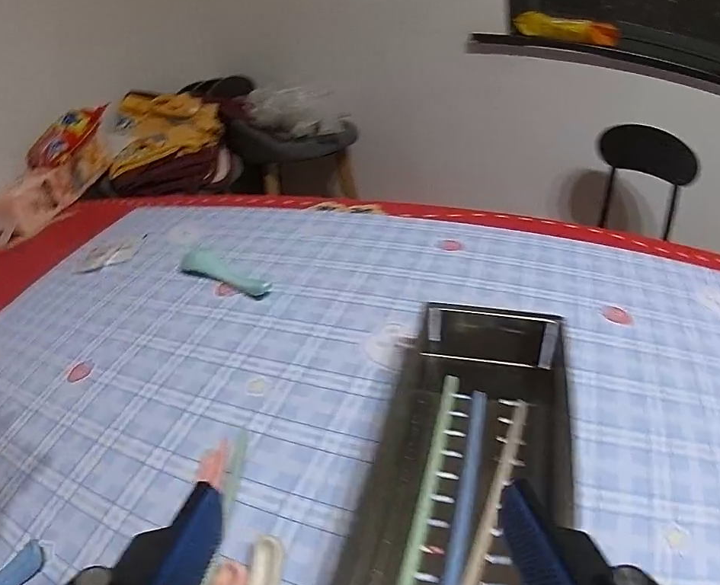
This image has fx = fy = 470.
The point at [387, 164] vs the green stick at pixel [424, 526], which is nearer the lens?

the green stick at pixel [424, 526]

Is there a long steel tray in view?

yep

